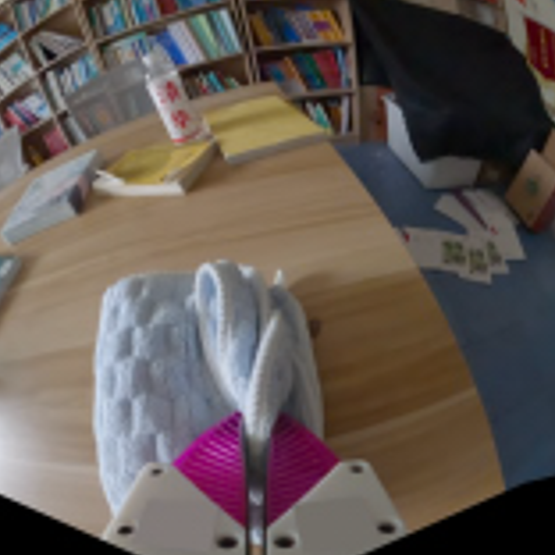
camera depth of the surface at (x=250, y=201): 41.8 centimetres
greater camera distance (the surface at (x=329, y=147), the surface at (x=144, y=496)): the surface at (x=329, y=147)
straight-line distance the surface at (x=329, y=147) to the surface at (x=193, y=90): 148.4 centimetres
